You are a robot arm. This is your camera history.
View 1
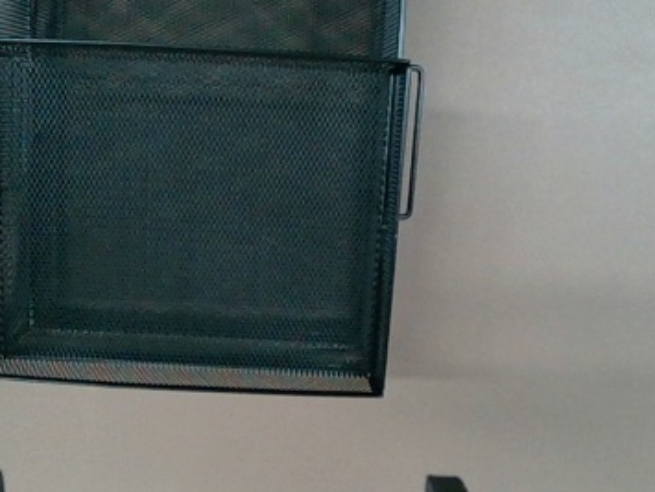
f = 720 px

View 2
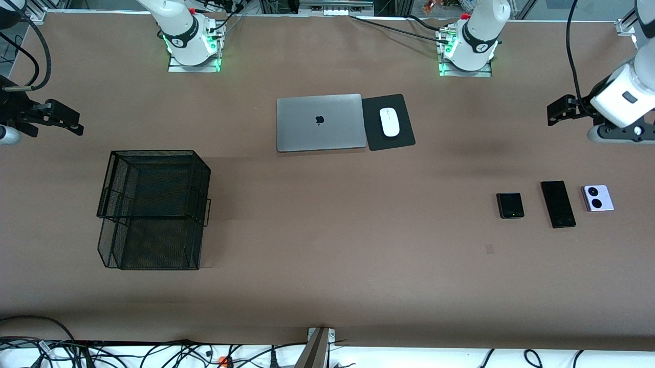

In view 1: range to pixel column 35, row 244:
20.4 inches
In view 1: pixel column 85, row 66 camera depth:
20.5 inches
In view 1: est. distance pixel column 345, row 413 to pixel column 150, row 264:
8.0 inches
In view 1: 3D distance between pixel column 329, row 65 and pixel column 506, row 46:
8.1 inches
